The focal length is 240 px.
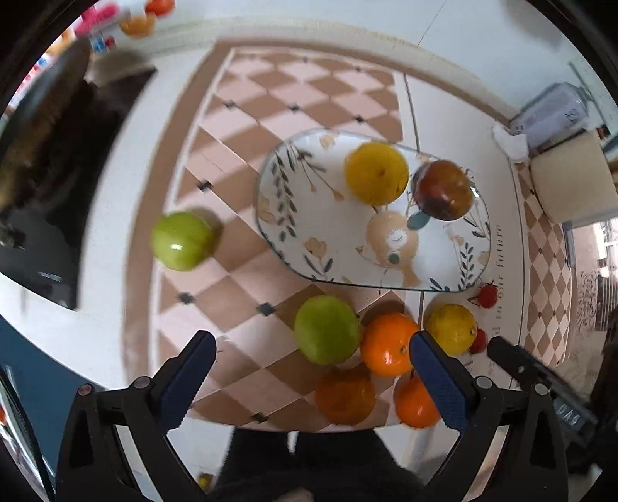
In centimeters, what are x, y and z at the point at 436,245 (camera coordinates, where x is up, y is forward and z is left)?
(2.1, 24.4, -14.4)

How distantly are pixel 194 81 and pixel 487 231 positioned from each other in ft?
1.499

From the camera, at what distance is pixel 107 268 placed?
203 millimetres

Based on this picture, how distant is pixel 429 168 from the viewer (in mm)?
204

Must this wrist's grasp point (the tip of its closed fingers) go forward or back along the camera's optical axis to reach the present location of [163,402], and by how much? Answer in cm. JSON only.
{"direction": "back", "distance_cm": 7.4}

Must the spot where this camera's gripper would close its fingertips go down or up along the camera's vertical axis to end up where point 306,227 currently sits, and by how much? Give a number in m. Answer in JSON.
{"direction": "up", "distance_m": 0.069}

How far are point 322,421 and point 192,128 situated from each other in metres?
0.376

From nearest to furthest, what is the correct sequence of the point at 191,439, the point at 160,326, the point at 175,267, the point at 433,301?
1. the point at 175,267
2. the point at 160,326
3. the point at 433,301
4. the point at 191,439

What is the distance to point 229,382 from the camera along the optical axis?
0.210 meters

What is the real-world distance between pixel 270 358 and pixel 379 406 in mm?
136

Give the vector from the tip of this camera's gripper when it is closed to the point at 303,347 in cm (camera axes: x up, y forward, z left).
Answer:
(-3.4, 5.5, 0.6)

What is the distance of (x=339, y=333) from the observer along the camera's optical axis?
180 millimetres

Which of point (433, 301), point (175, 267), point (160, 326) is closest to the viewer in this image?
point (175, 267)

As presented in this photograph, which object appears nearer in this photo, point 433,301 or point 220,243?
point 220,243

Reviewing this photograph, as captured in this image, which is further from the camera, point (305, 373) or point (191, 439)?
point (191, 439)

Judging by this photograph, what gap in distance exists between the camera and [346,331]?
18.2 cm

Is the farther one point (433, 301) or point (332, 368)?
point (433, 301)

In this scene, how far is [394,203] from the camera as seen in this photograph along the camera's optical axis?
9.60 inches

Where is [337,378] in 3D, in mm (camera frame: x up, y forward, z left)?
(-103, 194, -23)

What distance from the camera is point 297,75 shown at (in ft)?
0.851

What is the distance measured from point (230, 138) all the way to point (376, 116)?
19.2 cm

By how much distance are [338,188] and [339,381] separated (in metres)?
0.188

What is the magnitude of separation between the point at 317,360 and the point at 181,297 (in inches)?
5.81

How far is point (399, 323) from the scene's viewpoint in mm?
197

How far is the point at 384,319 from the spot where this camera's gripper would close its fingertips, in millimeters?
101

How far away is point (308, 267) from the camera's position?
8.29 inches

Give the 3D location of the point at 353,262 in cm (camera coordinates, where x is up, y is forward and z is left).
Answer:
(0.1, 22.7, -4.2)
